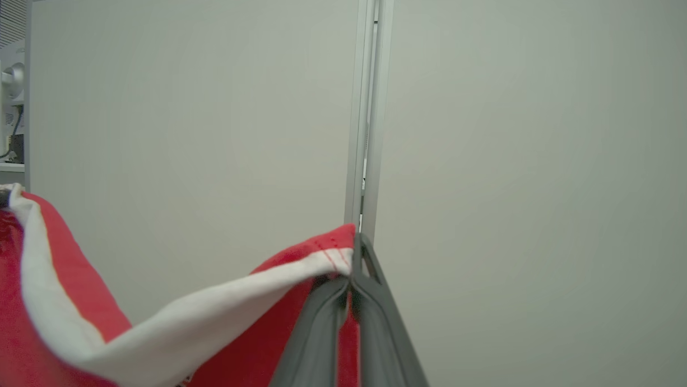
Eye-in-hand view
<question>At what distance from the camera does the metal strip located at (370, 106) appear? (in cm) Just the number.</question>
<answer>62.7</answer>
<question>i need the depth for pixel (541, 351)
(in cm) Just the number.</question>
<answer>54.0</answer>
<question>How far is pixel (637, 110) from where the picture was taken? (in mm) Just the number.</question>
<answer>510</answer>
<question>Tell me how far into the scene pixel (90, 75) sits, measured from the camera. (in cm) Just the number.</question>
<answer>78.3</answer>
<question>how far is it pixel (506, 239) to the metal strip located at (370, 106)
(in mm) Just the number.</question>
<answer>407</answer>
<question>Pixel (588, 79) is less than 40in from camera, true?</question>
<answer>yes</answer>
